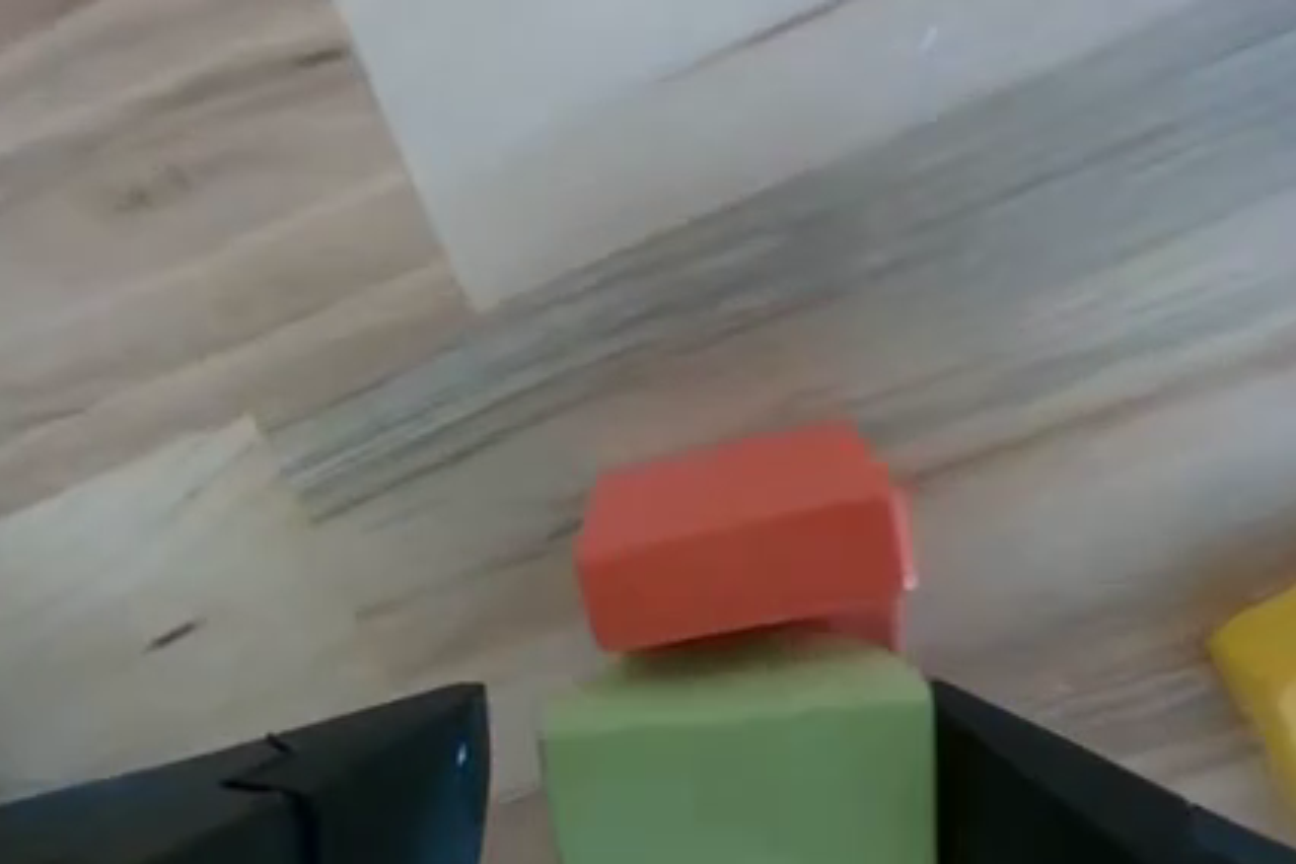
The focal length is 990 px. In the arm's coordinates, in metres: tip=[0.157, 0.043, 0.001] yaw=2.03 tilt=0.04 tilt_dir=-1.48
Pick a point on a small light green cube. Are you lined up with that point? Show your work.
Small light green cube: at (740, 798)
Spot straight below the gripper: (697, 730)
Error right in the image ≈ 0.004 m
Error up in the image ≈ 0.003 m
Image right, in the arm's axes = (cos(yaw), sin(yaw)) = (cos(2.03), sin(2.03)) = (-0.443, 0.896)
Image up, in the arm's axes = (-sin(yaw), cos(yaw)) = (-0.896, -0.443)
Move = error right × image right + error up × image up = 0.004 × (-0.443, 0.896) + 0.003 × (-0.896, -0.443) = (-0.004, 0.002) m
Target = tip + move = (0.157, 0.043) + (-0.004, 0.002) = (0.153, 0.045) m
Length of the move = √((-0.004)² + 0.002²) = 0.004 m
Lined up (within 0.02 m)? 0.004 < 0.02, so yes
